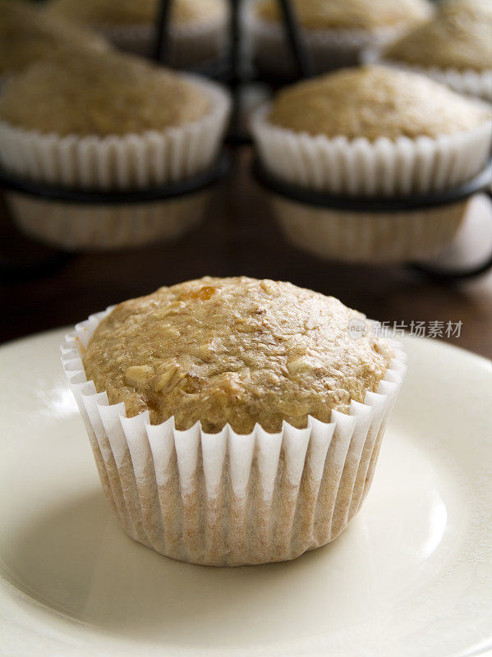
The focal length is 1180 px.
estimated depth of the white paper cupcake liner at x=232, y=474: 23.8 centimeters
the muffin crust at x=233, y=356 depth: 24.2 centimeters
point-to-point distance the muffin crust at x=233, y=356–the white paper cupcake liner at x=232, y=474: 2.4 centimeters
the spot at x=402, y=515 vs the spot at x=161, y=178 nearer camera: the spot at x=402, y=515
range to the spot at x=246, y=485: 23.9 centimeters
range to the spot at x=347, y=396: 24.1 centimeters
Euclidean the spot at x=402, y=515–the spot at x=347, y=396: 3.5 centimeters
